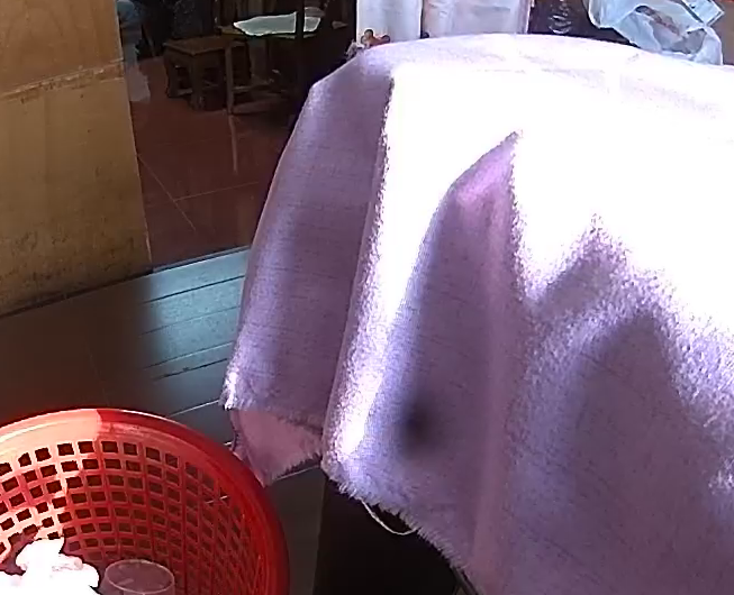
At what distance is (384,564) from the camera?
34.2 cm

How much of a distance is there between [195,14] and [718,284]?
3580 mm

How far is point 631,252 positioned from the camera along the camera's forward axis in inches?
5.28

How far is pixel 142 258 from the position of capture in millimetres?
1665

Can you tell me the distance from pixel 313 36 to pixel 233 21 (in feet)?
1.842

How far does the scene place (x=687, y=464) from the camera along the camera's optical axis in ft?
0.377

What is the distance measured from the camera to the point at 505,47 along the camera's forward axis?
22.4 cm

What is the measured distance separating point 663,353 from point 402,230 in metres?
0.073

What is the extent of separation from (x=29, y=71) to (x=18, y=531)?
1246mm

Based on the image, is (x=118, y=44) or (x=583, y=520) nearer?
(x=583, y=520)

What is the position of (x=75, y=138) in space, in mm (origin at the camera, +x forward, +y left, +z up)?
(1422, 616, 382)

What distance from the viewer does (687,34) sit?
5.454ft

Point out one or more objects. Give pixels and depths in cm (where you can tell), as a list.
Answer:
- clear cup (143, 594)
- red basket (207, 497): 33.6 cm

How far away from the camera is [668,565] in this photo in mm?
116

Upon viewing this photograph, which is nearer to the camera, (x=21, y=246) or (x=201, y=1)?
(x=21, y=246)

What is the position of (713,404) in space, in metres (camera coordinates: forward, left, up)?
(0.111, -0.062, -0.015)

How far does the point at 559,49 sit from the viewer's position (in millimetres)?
233

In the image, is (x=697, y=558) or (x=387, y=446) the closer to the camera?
(x=697, y=558)
